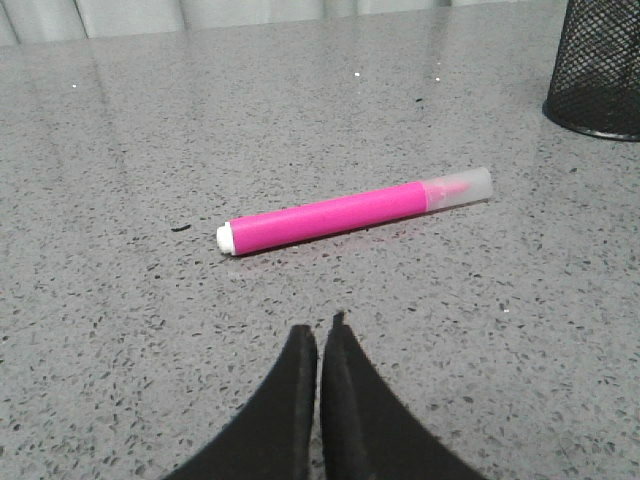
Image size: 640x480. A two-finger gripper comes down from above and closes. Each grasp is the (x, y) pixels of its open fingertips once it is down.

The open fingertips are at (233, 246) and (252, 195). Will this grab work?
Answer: No

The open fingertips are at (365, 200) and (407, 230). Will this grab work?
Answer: Yes

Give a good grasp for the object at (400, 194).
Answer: [[372, 189], [405, 243]]

